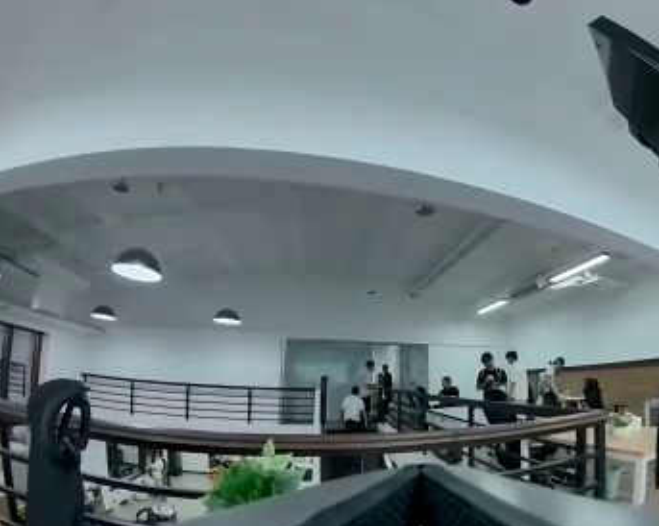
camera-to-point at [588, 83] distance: 5.7 feet
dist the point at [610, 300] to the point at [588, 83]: 12.2 feet
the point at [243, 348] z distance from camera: 20.3 feet
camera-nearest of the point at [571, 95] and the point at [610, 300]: the point at [571, 95]
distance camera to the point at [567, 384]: 12.0 feet
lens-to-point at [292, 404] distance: 19.4 feet
